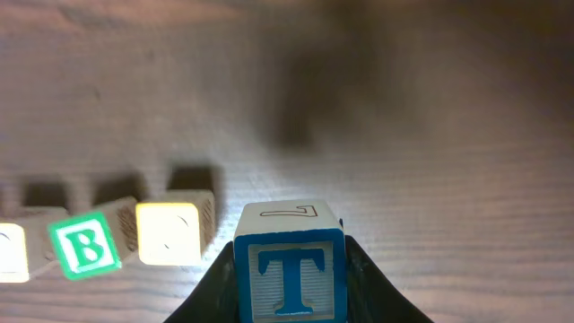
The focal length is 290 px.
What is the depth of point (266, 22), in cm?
15.6
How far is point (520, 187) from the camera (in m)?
0.16
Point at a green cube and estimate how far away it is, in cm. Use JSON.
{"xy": [81, 234], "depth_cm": 14.1}
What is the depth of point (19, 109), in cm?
16.7
